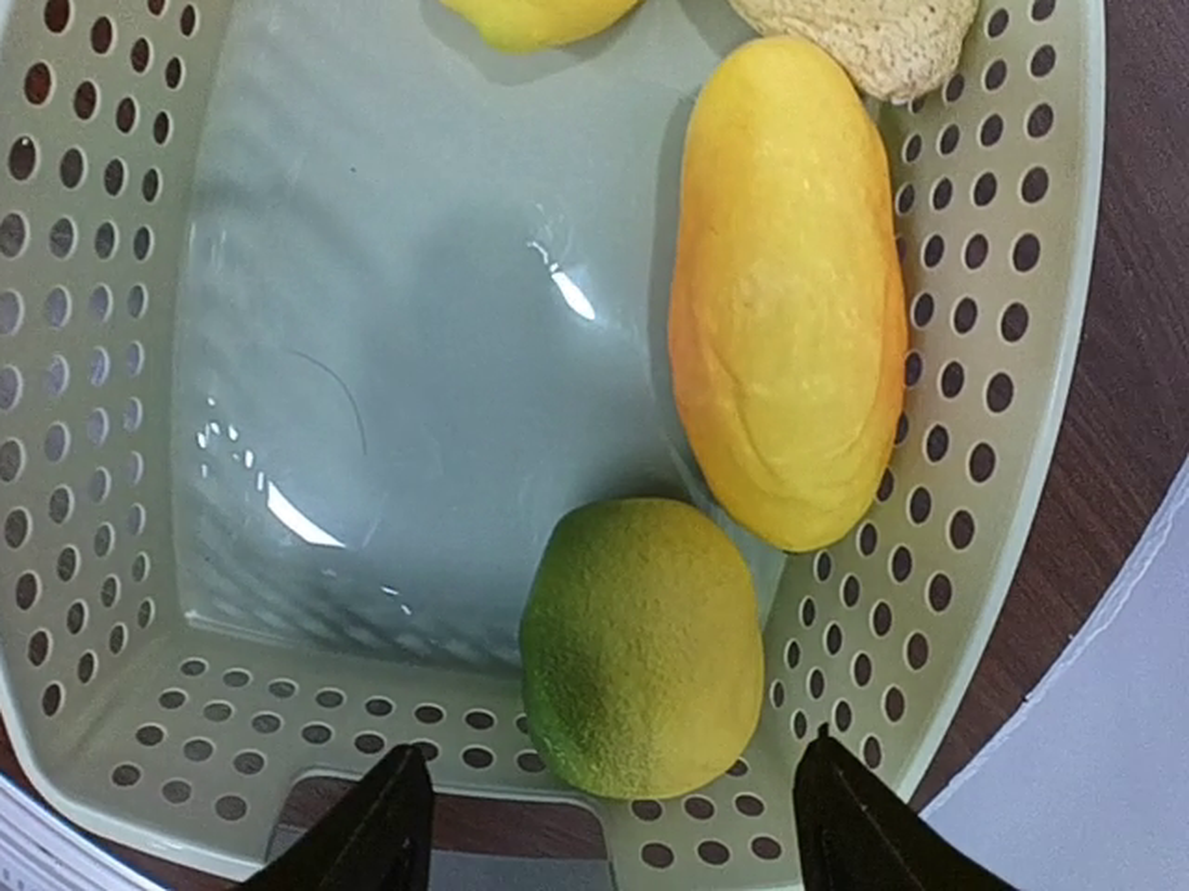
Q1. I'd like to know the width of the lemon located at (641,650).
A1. 5.3 centimetres.

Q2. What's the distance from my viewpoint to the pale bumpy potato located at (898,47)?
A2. 10.4 centimetres.

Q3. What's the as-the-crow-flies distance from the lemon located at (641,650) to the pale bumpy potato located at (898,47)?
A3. 13.7 centimetres.

